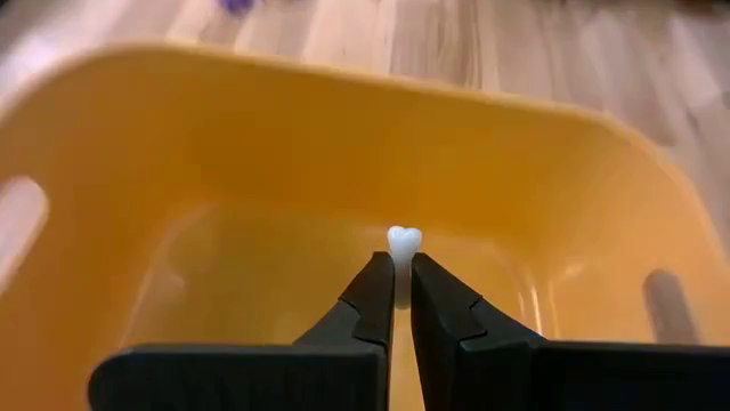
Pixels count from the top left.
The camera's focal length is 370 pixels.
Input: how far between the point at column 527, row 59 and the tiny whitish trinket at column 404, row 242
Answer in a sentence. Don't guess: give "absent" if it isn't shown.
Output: They're about 0.225 m apart.
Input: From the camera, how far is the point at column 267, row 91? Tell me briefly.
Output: Depth: 0.132 m.
